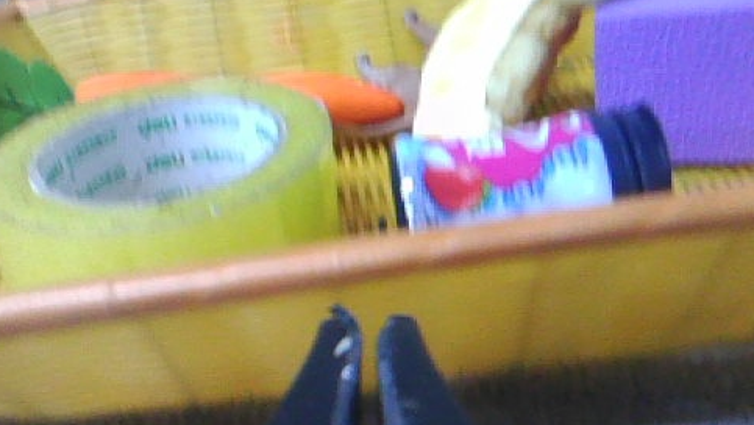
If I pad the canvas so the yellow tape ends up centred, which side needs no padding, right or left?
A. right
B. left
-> A
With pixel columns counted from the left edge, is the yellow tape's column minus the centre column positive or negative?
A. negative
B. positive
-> A
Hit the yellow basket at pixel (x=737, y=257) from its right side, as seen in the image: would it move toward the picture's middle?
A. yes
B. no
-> A
